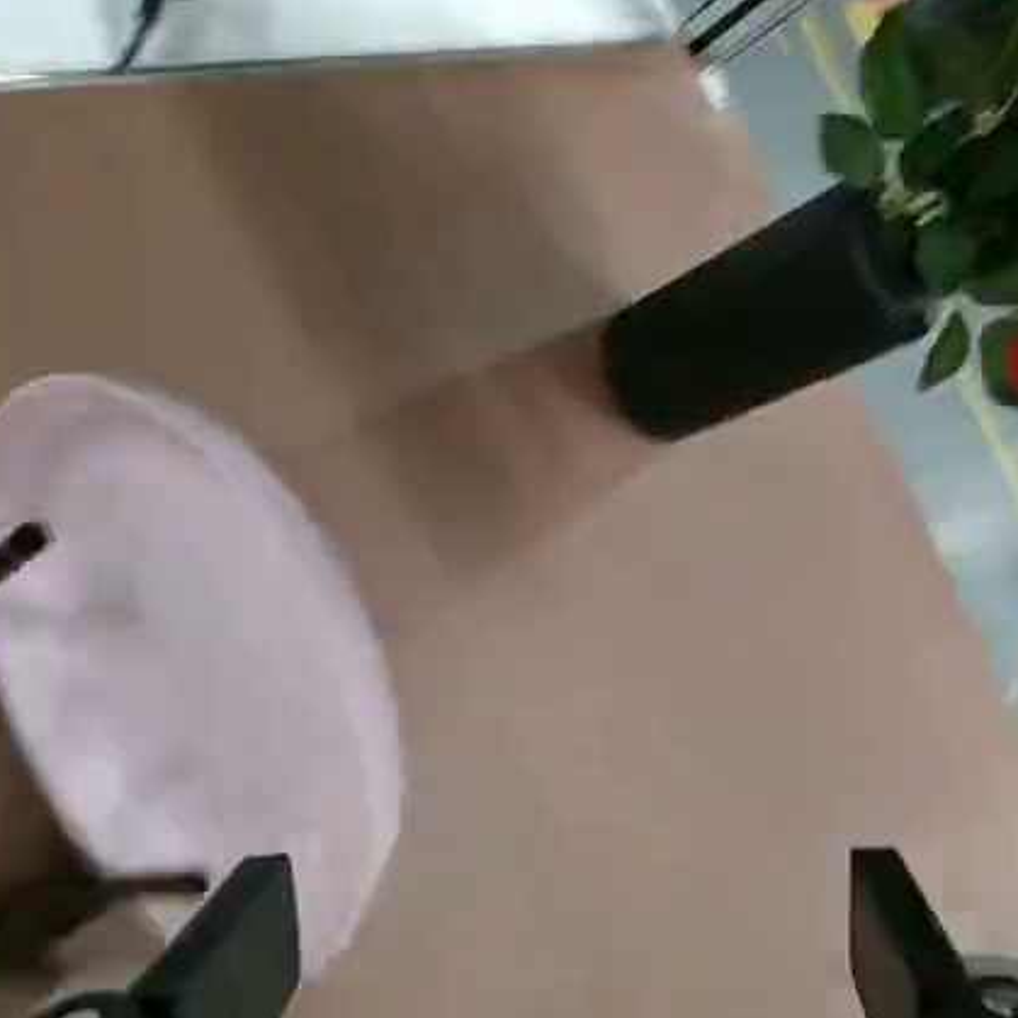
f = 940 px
**Question:** Any idea how wide the dark vase is (cm)?
**Answer:** 9.0 cm.

**Question:** Need depth of the dark vase from the camera. Use cm.
**Answer:** 52.4 cm.

